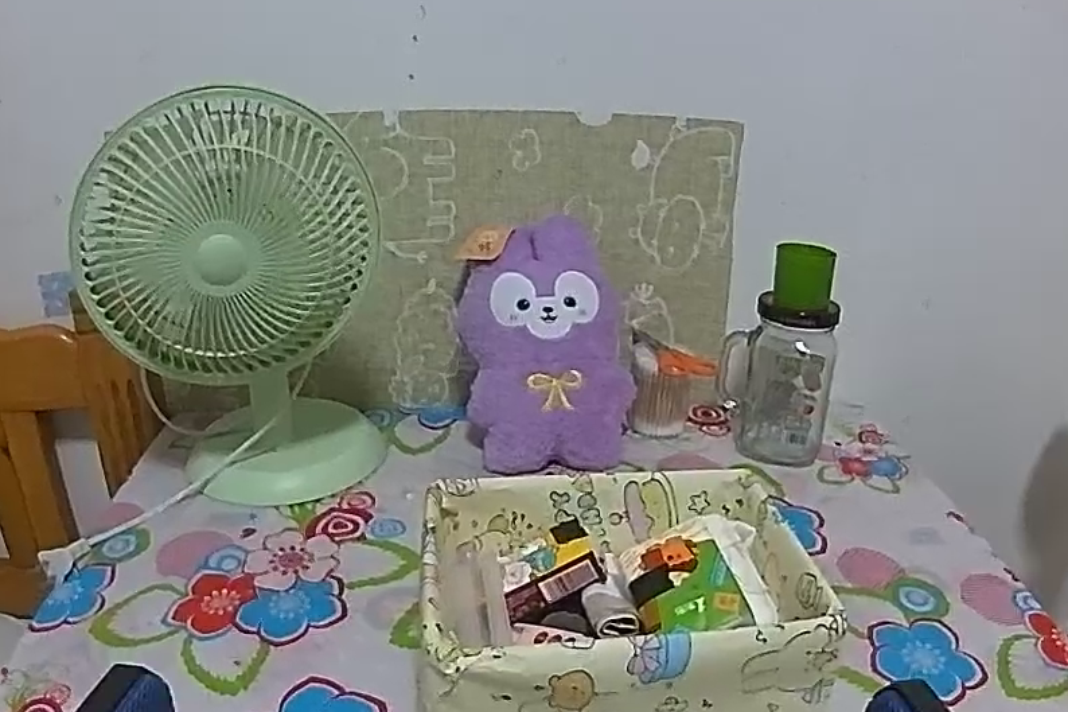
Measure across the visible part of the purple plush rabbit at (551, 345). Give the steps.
Real size: about 13.0 cm
Edge pixels: (470, 357), (622, 336)
Apparent size = sqrt((622 - 470)^2 + (357 - 336)^2) = 153 px
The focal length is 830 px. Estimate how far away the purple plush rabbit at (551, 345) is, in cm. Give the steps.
Depth = focal length * real size / apparent size = 830 * 13.0 / 153 = 70.5 cm
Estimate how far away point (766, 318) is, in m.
0.676
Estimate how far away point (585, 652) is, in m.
0.345
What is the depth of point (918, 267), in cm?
78.1
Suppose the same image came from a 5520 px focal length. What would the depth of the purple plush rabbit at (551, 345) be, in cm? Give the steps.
Depth = focal length * real size / apparent size = 5520 * 13.0 / 153 = 469.0 cm
